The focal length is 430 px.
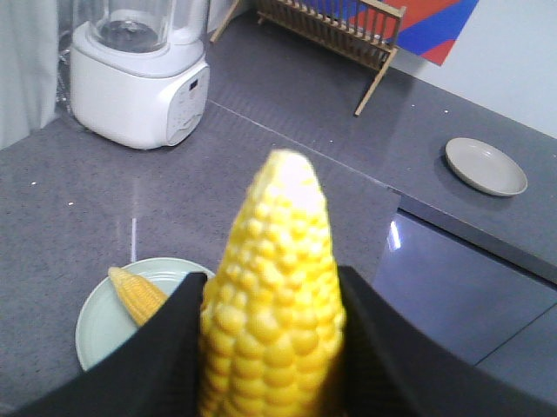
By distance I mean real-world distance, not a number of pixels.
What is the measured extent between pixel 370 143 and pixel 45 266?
0.722 m

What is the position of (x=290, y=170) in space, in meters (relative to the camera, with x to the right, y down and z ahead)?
(0.005, -0.003, 0.099)

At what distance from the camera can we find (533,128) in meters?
1.295

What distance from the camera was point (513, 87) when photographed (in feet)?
4.124

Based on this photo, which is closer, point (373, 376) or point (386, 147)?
point (373, 376)

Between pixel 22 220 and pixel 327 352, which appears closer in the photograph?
pixel 327 352

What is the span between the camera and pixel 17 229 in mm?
614

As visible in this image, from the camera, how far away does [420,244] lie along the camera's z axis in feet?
3.153

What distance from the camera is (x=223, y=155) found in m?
0.851

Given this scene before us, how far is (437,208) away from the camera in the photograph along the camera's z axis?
0.905m

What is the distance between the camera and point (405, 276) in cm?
102.8

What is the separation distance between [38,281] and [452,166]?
0.858 meters

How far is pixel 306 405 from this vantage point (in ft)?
0.312

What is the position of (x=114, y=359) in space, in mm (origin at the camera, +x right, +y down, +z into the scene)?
(-27, 31, 77)

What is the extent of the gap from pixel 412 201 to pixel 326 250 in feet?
2.813

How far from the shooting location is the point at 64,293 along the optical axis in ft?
1.846

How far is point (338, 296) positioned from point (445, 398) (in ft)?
0.134

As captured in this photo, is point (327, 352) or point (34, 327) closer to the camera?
point (327, 352)

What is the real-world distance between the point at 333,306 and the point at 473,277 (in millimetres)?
974

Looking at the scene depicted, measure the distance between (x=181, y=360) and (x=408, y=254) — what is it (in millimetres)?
973

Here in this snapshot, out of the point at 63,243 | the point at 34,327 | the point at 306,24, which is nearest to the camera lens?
the point at 34,327

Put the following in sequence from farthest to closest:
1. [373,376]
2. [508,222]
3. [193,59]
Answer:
1. [508,222]
2. [193,59]
3. [373,376]

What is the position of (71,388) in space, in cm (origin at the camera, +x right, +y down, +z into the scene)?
(-3.1, 3.3, 6.8)
